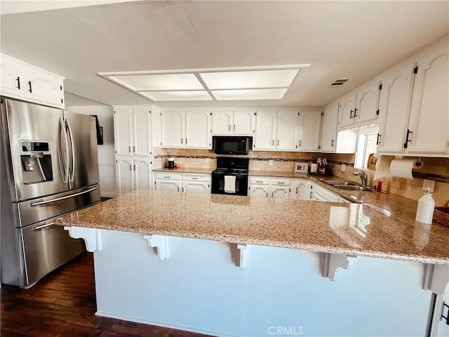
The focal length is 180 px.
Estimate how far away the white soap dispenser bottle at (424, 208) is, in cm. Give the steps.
Opposite edges: (428, 187), (423, 223)
Real span: about 22.7 cm
Span in pixels = sqrt((428 - 423)^2 + (223 - 187)^2) = 36 px
Depth = focal length * real span / span in pixels = 180 * 22.7 / 36 = 113.5 cm
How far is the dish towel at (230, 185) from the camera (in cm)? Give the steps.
Opposite edges: (229, 175), (229, 193)
Real span: about 33.8 cm
Span in pixels = 193 - 175 = 18 px
Depth = focal length * real span / span in pixels = 180 * 33.8 / 18 = 338.0 cm
